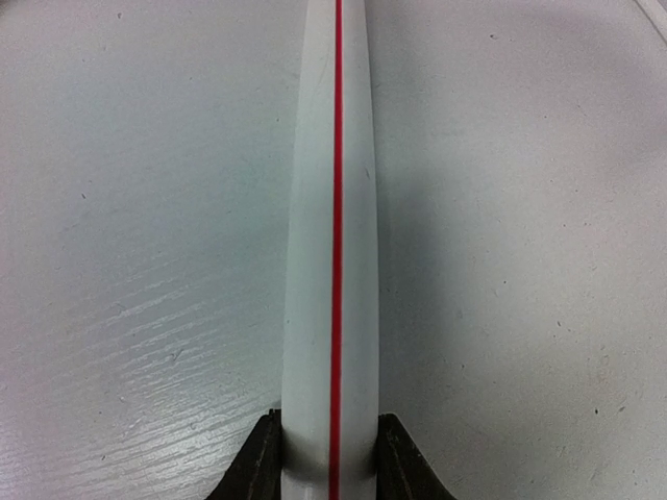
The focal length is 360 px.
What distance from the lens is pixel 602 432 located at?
10.2 cm

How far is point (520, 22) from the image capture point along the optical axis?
0.171 m

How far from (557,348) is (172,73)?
0.189 meters

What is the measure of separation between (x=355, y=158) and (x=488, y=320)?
0.231 feet

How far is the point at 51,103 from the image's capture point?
12.4 centimetres

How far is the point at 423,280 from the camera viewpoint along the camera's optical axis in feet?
0.372

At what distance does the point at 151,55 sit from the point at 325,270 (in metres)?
0.128

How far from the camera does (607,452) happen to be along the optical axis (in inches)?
3.92

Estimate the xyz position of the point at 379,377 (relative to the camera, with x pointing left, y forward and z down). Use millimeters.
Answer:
(-16, 103, 38)

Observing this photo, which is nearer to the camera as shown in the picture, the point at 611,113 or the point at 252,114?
the point at 252,114

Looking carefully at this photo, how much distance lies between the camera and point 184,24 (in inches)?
5.64

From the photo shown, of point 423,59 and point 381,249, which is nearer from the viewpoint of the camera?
point 381,249

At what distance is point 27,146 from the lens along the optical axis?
11.6 centimetres

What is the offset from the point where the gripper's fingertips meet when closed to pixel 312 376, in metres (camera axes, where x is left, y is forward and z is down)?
(0.006, 0.001, -0.016)

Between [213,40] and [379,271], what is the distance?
0.127 meters

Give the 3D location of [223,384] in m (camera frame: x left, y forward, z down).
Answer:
(0.030, 0.098, 0.040)

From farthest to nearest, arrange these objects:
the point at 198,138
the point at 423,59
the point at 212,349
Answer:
the point at 423,59 > the point at 198,138 > the point at 212,349

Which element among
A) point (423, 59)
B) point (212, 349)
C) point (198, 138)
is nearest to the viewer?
point (212, 349)

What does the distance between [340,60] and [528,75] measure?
10.5 centimetres

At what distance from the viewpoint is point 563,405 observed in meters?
0.104

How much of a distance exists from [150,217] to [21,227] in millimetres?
61

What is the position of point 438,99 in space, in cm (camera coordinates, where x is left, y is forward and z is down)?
(-4.8, 13.8, -6.4)

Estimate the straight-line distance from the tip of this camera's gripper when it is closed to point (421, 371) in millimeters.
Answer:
32

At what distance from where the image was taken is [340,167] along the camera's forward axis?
115mm

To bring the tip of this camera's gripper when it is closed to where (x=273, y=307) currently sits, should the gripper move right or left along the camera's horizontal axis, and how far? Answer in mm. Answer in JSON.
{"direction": "left", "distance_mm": 18}

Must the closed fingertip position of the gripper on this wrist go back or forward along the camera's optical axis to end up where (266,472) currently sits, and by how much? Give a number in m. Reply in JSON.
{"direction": "back", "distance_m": 0.027}

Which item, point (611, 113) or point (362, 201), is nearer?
point (362, 201)
